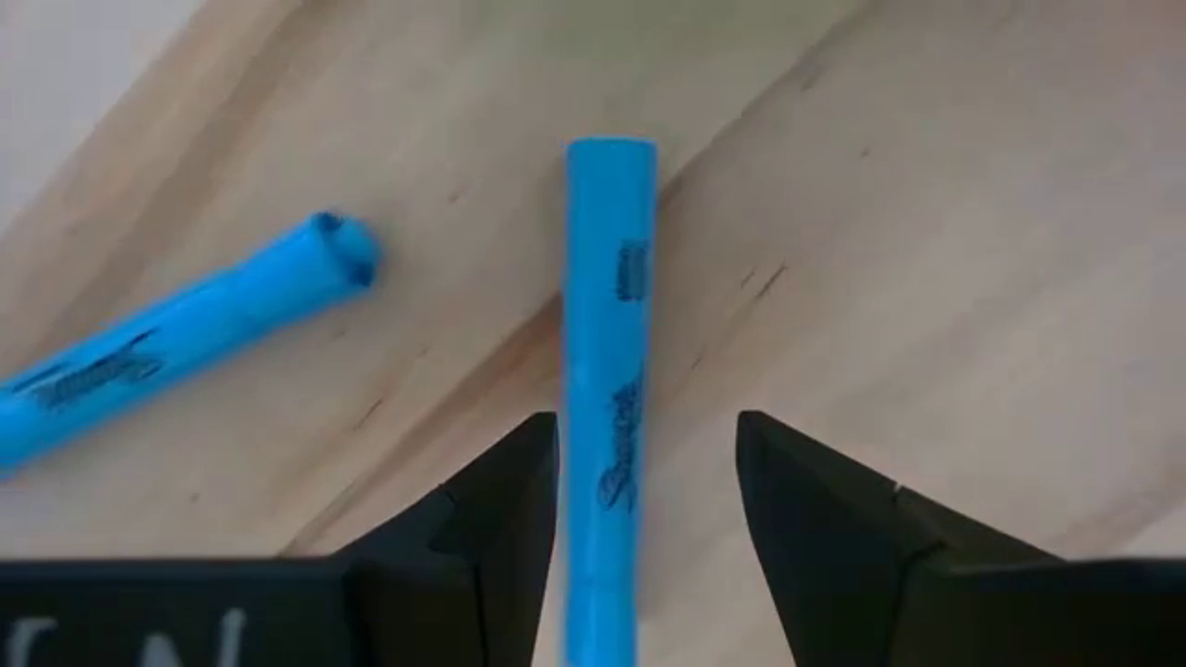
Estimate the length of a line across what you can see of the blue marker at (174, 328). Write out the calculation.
Actual size ≈ 1.5 cm
Opposite edges: (161, 302), (196, 372)
Apparent size = √((196 − 161)² + (372 − 302)²) = 78 px
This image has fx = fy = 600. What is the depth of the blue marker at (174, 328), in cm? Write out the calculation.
Distance from the camera = focal length × actual size / apparent size = 600 × 1.5 / 78 = 11.5 cm
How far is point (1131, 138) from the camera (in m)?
0.129
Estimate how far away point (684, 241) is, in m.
0.133
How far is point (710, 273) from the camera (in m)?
0.134
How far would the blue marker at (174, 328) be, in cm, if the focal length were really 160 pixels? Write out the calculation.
Distance from the camera = focal length × actual size / apparent size = 160 × 1.5 / 78 = 3.1 cm
